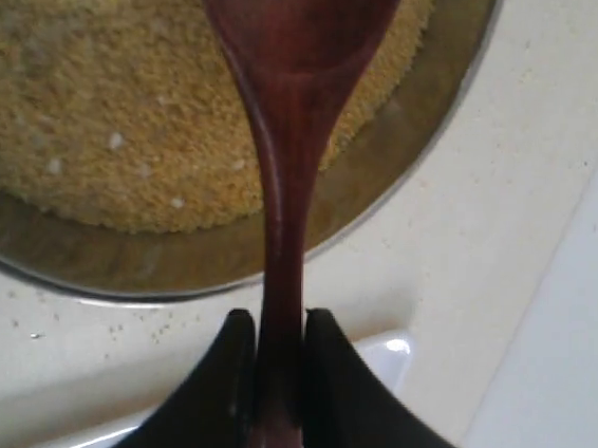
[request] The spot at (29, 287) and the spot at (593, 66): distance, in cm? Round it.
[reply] ~29cm
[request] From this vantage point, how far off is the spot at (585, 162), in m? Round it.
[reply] Close to 0.34m.
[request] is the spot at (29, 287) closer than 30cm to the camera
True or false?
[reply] True.
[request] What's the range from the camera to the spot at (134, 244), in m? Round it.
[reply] It's about 0.13m away.
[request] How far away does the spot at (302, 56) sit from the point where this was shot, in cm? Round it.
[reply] Close to 9cm.
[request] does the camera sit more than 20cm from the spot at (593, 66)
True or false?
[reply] True.
